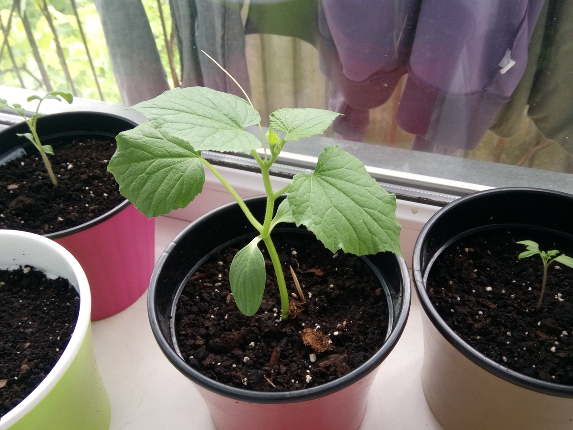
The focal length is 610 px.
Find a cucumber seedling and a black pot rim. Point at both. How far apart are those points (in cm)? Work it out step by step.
Cucumber seedling: at (307, 202), depth: about 30.5 cm
Black pot rim: at (269, 395), depth: about 32.1 cm
Difference across the image: about 10.3 cm
Depth difference = 32.1 - 30.5 = 1.6 cm
Total distance = sqrt(difference across the image^2 + depth difference^2) = sqrt(10.3^2 + 1.6^2) = 10.4 cm
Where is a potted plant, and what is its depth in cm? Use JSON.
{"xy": [63, 202], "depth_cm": 47.3}
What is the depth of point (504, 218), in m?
0.437
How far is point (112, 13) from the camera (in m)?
0.470
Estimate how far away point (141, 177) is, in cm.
32.2
